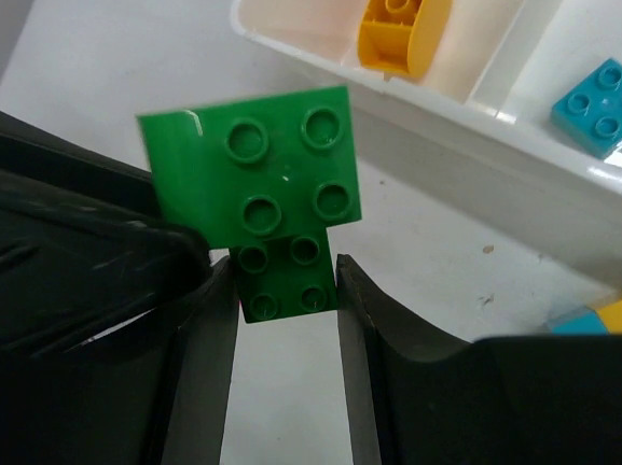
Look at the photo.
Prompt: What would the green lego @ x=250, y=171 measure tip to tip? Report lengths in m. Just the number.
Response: 0.05

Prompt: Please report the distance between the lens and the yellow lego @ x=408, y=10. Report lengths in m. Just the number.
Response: 0.22

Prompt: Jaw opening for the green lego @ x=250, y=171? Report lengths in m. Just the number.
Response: 0.03

